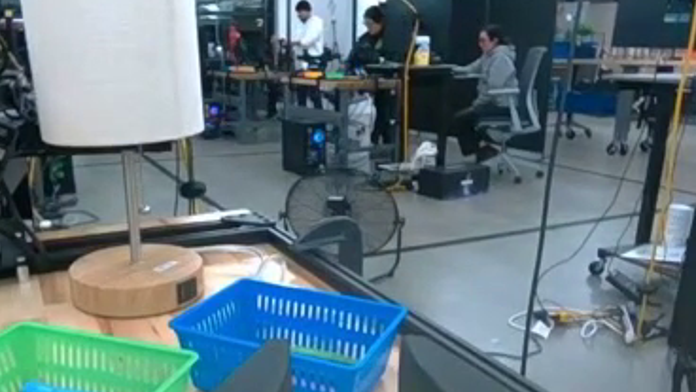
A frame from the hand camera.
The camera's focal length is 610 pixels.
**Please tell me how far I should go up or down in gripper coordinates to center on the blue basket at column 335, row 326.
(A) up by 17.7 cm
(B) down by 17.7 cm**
B

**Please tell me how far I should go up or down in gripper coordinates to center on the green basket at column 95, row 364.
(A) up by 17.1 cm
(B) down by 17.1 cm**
B

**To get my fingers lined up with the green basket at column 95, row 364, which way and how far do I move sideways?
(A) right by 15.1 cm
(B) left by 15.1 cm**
B

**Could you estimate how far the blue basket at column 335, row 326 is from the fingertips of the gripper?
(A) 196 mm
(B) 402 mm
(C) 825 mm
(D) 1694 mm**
B

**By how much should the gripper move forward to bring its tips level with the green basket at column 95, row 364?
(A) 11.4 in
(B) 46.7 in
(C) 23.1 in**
A

